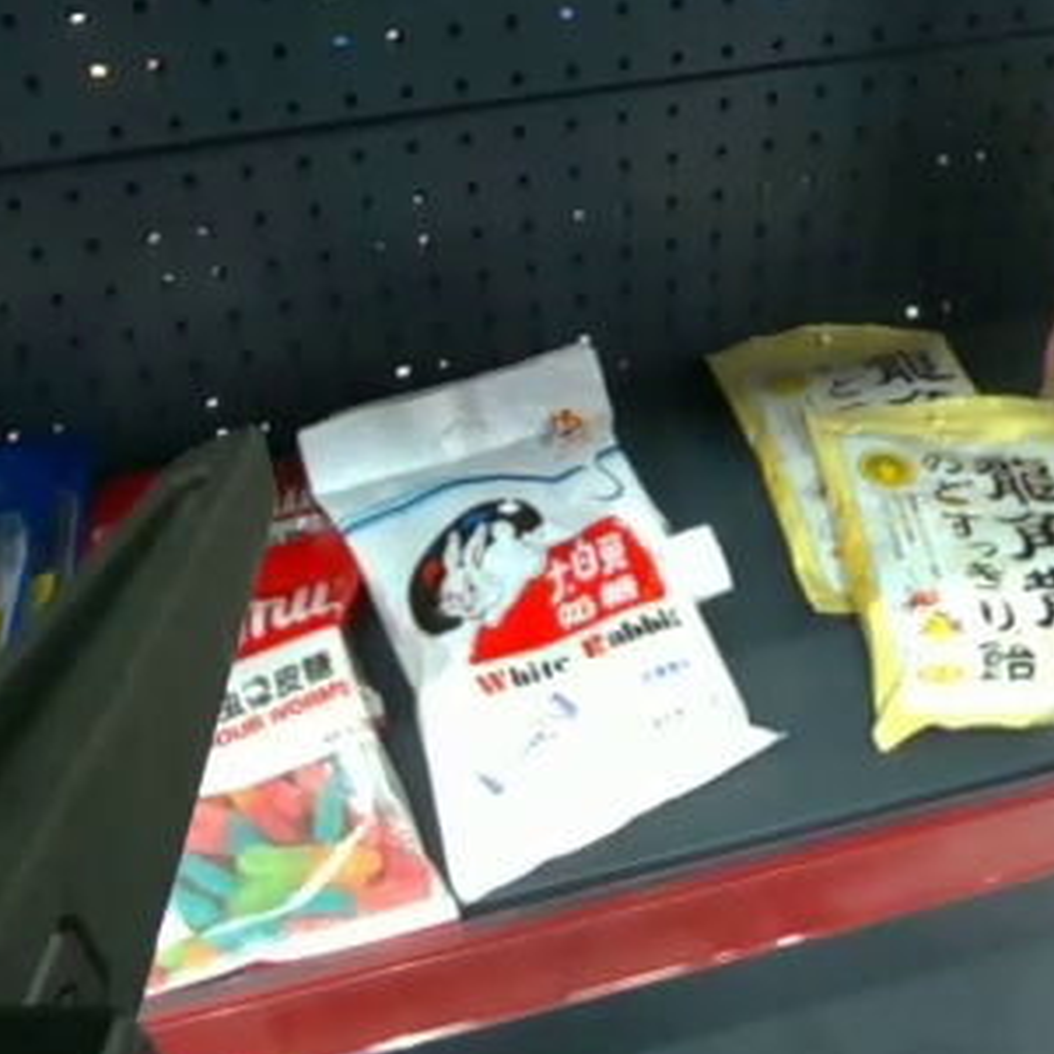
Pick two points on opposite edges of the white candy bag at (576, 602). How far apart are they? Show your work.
Physical size ≈ 14.8 cm
Edge pixels: (399, 664), (720, 552)
Size in pixels = sqrt((720 - 399)^2 + (664 - 552)^2) = 340 px
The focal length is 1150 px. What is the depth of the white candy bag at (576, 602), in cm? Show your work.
Depth = focal length * physical size / size in pixels = 1150 * 14.8 / 340 = 50.1 cm
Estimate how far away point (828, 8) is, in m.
0.54
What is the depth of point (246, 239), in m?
0.54
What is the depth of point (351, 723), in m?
0.44
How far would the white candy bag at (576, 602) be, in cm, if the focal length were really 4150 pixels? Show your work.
Depth = focal length * physical size / size in pixels = 4150 * 14.8 / 340 = 180.6 cm
